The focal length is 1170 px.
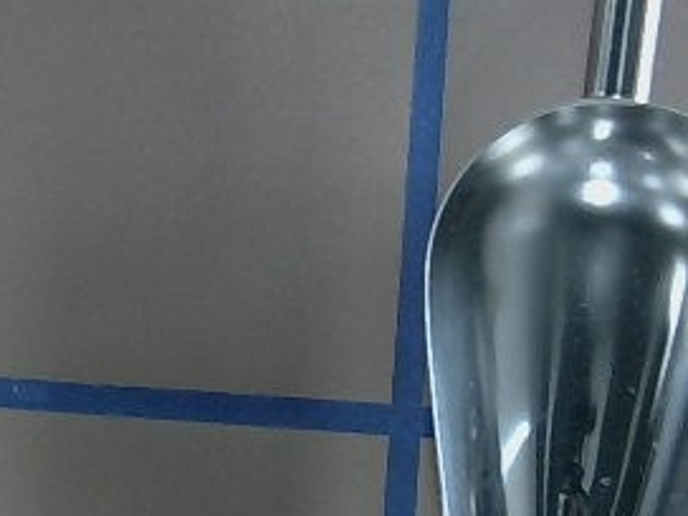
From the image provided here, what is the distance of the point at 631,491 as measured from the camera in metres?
0.34

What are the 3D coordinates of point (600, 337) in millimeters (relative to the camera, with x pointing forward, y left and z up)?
(331, -72, -23)

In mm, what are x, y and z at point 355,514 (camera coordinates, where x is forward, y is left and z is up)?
(367, -4, -81)

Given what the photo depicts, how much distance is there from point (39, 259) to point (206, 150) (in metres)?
0.07

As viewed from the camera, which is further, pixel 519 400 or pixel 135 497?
pixel 135 497

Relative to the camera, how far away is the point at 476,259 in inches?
13.12

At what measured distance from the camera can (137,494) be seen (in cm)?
37.2

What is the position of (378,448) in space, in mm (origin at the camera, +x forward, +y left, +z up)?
(369, -11, -61)

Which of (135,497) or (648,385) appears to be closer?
(648,385)

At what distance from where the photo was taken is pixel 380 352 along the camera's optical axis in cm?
37.2

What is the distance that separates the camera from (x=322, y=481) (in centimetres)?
36.9

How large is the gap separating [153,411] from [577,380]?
0.14 meters

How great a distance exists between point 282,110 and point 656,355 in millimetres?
142

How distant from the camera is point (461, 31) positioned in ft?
1.25

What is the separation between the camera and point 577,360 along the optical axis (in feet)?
1.09

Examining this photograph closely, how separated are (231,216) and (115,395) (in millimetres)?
69

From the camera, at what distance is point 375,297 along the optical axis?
0.37 m

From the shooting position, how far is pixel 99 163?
38.4 centimetres

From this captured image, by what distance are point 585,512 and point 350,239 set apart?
0.367 ft

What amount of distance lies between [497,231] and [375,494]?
3.78 inches

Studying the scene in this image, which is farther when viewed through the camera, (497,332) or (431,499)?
(431,499)
